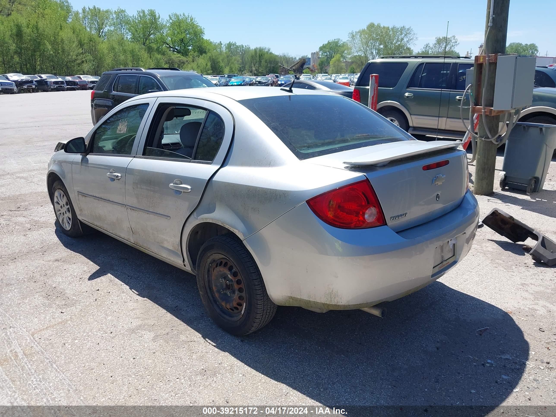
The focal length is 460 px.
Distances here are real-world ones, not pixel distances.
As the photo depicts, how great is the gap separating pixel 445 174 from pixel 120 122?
3037mm

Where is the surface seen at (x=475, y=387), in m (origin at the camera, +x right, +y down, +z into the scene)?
(1.17, 1.06, 2.71)

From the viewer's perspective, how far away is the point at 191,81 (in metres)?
11.6

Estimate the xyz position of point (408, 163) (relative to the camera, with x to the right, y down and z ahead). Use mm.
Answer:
(839, -289, 2947)

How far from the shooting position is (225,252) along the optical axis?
3.11m

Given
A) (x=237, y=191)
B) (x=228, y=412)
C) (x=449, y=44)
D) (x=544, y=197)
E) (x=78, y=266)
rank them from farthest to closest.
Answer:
1. (x=449, y=44)
2. (x=544, y=197)
3. (x=78, y=266)
4. (x=237, y=191)
5. (x=228, y=412)

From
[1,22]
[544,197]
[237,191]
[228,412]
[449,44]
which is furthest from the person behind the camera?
[1,22]

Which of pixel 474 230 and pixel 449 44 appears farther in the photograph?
pixel 449 44

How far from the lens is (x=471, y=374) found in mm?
2836

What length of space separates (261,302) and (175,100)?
6.25 ft

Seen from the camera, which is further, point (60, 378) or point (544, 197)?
point (544, 197)

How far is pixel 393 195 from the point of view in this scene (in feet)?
9.15

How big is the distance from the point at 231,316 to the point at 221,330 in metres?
0.19

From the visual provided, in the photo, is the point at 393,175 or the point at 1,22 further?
the point at 1,22

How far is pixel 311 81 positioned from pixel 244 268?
11.0 meters

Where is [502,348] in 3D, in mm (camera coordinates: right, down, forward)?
(1518, 945, 3109)

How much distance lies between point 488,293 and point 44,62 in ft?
273

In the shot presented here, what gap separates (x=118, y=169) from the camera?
4.11 meters

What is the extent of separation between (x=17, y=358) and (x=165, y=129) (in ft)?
7.11

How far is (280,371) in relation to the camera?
2938 mm

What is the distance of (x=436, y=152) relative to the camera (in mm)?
3195

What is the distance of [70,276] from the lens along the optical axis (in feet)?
14.5

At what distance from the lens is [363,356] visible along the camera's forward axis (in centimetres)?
308
